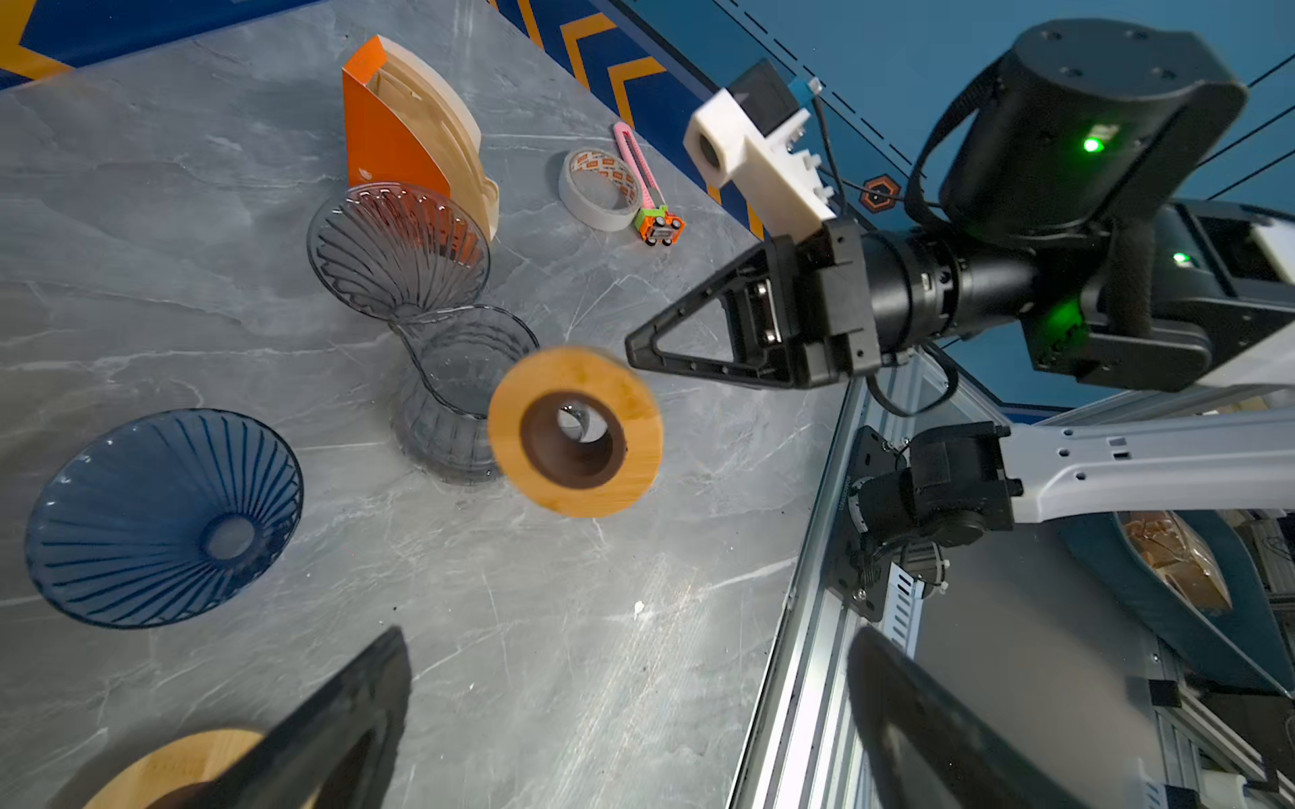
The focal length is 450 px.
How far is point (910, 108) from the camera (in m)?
0.51
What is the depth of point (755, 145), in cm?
21.7
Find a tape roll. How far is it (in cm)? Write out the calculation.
Pixel: (587, 478)
Opposite edges: (487, 422), (662, 442)
Apparent size = √((662 − 487)² + (442 − 422)²) = 176 px
Actual size ≈ 8.4 cm
Depth = focal length × actual size ÷ apparent size = 450 × 8.4 ÷ 176 = 21.5 cm
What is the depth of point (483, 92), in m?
0.52
